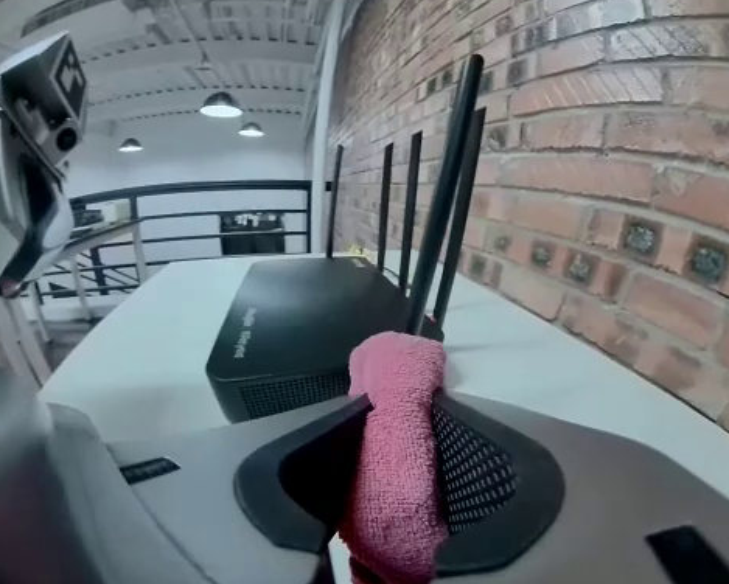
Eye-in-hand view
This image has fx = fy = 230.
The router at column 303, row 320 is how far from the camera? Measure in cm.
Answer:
20.1 cm
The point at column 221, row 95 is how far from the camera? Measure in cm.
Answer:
208.7 cm
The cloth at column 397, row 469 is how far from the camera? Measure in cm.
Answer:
7.2 cm
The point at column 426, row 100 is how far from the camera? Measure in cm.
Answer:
50.9 cm
